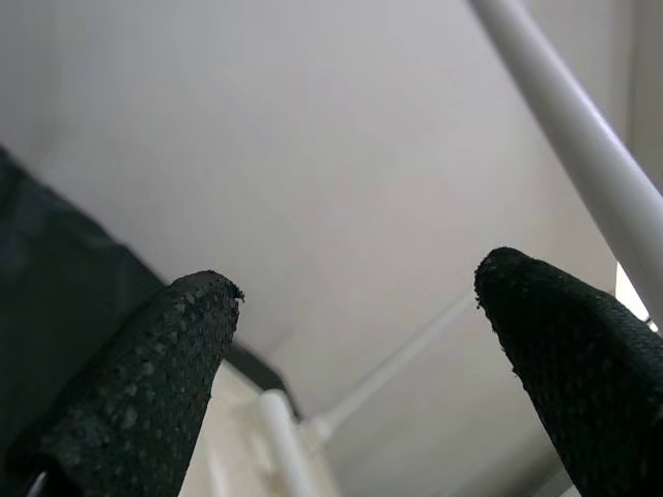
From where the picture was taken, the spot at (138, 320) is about 0.075 meters away.
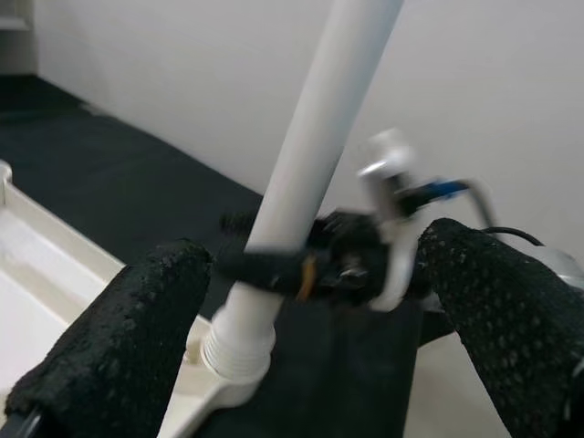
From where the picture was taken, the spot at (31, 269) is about 0.352 meters away.
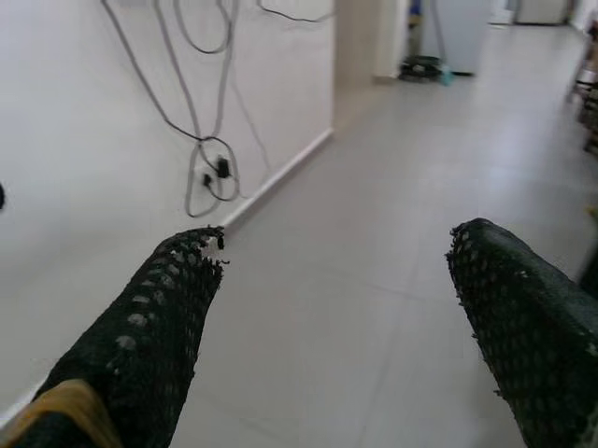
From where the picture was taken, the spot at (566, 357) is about 0.061 meters away.
